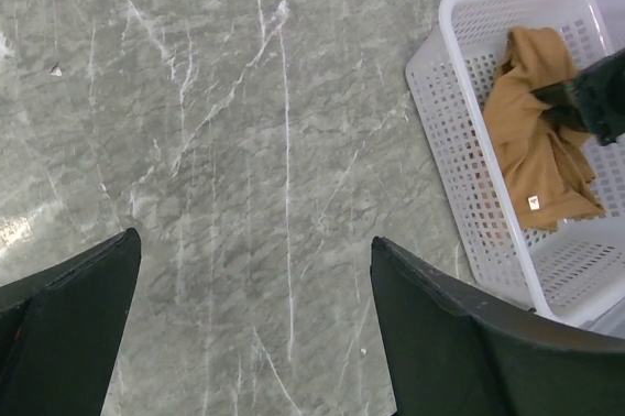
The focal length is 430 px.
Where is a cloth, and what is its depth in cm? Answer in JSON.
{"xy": [548, 173], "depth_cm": 50.6}
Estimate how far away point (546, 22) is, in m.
0.532
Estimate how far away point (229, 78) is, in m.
0.415
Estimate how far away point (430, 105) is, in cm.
46.6
